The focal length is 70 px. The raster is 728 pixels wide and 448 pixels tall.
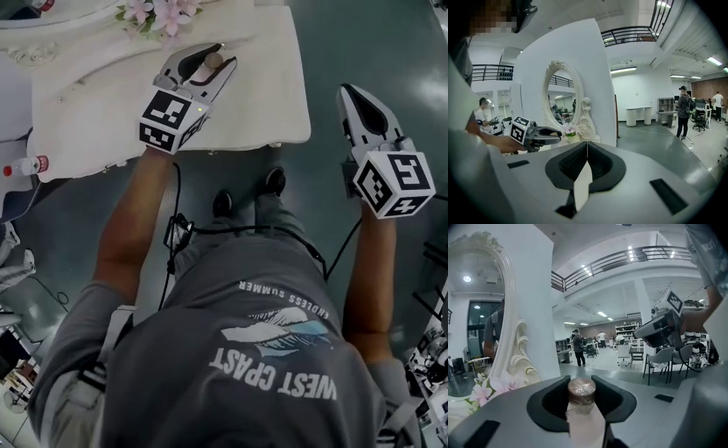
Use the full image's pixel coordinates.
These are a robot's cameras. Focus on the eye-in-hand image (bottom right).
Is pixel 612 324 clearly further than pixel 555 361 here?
Yes

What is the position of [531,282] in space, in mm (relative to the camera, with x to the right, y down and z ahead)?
(-274, -270, 269)

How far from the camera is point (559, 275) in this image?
244.4 cm

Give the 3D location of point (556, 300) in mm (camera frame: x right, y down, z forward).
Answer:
(-1045, -1225, 2280)

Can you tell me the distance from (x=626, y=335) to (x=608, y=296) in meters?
3.545

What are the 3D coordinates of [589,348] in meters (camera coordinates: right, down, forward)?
(0.088, 0.839, 5.013)

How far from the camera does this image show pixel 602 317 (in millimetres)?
4979

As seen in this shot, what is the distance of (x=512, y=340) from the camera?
17.5 cm

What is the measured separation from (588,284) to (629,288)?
4.569 feet

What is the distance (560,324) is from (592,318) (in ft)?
7.069

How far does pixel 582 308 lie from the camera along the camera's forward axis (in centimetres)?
352.8

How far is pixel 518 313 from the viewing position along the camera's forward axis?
20.5cm

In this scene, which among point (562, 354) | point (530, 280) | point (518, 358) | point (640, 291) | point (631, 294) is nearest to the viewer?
point (518, 358)

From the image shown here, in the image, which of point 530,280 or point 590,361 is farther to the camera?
point 590,361

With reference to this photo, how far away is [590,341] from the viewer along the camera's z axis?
17.223 ft

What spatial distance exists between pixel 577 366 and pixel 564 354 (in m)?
1.210

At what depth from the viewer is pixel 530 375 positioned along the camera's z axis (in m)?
0.216

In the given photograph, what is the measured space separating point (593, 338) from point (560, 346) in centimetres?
244.7

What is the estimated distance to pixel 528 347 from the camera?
25.5cm

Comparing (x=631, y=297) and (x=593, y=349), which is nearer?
(x=631, y=297)

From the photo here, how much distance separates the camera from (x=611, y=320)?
5329mm

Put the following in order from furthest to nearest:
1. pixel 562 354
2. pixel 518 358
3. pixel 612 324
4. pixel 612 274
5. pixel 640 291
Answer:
pixel 612 324 > pixel 562 354 > pixel 612 274 > pixel 640 291 > pixel 518 358

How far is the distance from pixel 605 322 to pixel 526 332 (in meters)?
5.444
